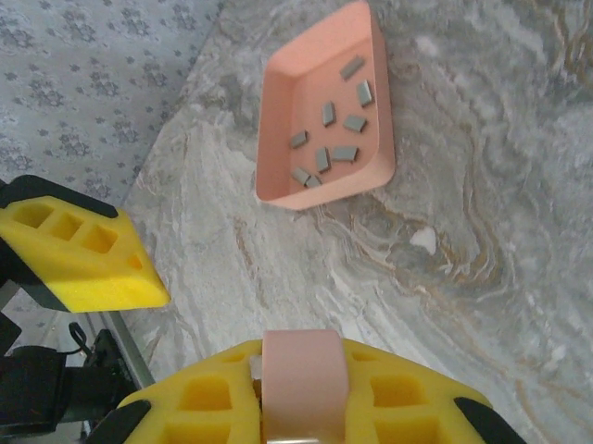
measured depth of the spot at pixel (378, 175): 11.3 inches
measured depth of the salmon tray @ (310, 88): 15.7 inches
farther of the spot at pixel (171, 69) and the spot at pixel (372, 252): the spot at pixel (171, 69)
the spot at pixel (448, 240) vs the spot at pixel (209, 80) nearer: the spot at pixel (448, 240)
